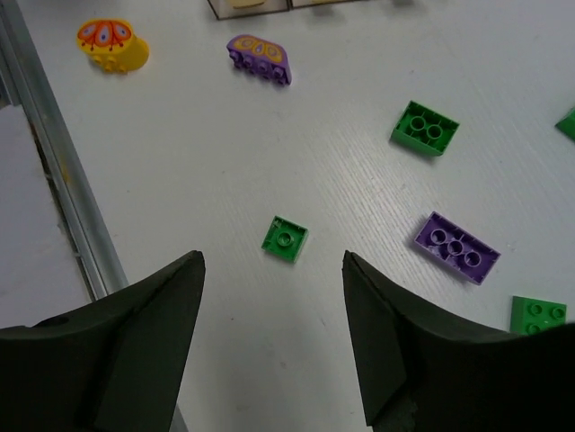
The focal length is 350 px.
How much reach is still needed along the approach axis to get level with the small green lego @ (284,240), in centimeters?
Still 10.5 cm.
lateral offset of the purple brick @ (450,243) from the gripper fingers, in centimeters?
14.3 cm to the right or so.
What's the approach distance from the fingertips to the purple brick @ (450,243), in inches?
Looks like 3.6 in.
